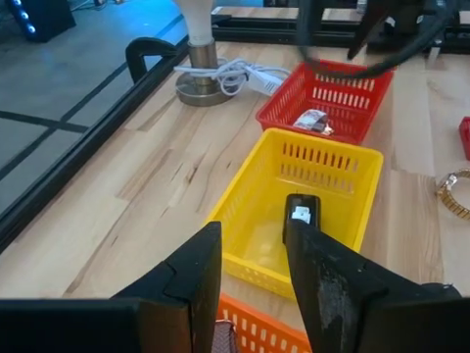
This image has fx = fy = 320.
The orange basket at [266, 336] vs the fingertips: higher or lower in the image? lower
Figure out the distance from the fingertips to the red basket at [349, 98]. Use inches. roughly 14.4 in
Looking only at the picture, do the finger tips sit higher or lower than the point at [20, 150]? lower
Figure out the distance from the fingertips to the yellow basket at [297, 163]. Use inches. roughly 8.8 in
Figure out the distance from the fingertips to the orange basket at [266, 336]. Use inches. roughly 4.9 in
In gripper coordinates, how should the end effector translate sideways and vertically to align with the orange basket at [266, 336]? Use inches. right by 0.6 in; down by 4.3 in
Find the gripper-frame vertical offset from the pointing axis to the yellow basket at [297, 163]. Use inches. down by 1.5 in
